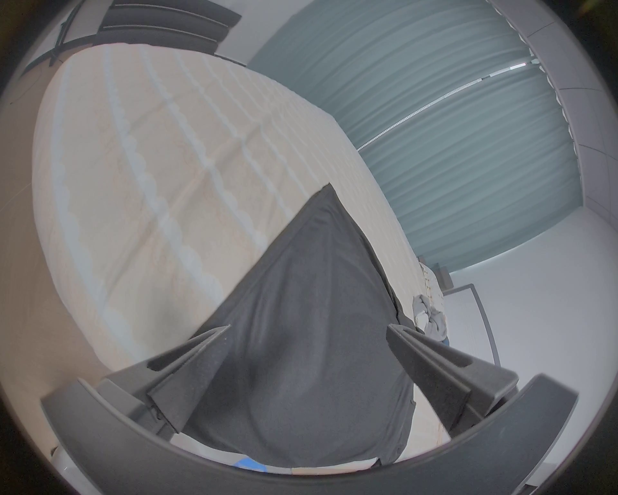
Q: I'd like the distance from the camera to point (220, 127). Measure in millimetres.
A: roughly 195 mm
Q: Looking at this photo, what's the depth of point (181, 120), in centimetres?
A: roughly 14.6 cm
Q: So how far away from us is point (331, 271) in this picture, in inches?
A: roughly 10.2 in
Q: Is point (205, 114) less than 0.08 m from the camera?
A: no
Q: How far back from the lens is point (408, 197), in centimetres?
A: roughly 143.0 cm
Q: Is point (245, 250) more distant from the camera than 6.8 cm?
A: yes
